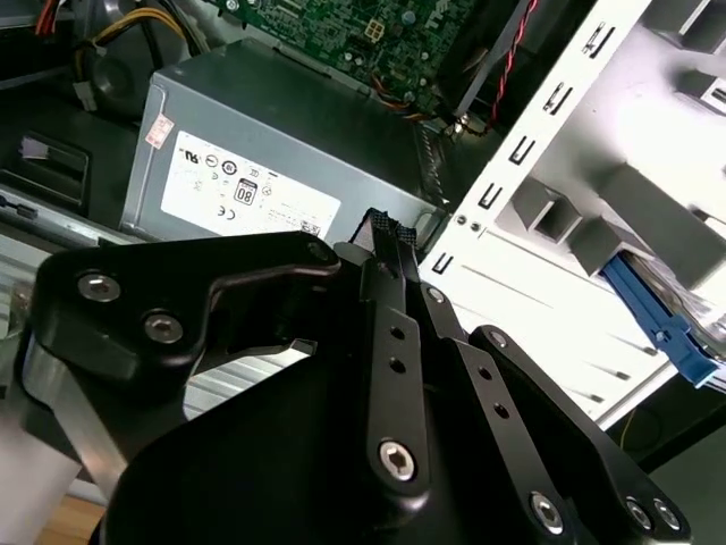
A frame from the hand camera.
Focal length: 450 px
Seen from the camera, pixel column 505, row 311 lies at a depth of 43.4 cm.
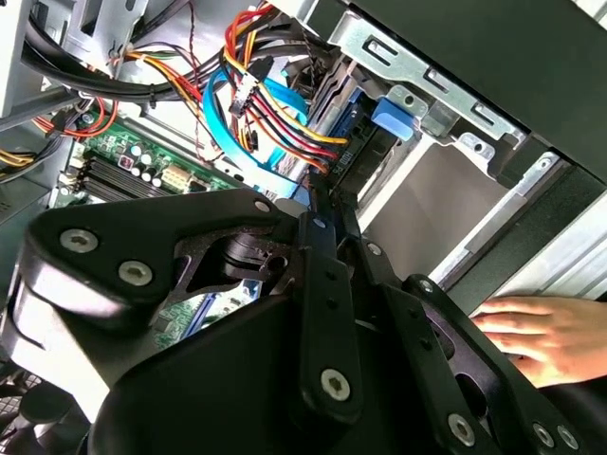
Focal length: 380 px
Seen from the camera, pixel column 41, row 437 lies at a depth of 30.9 cm.
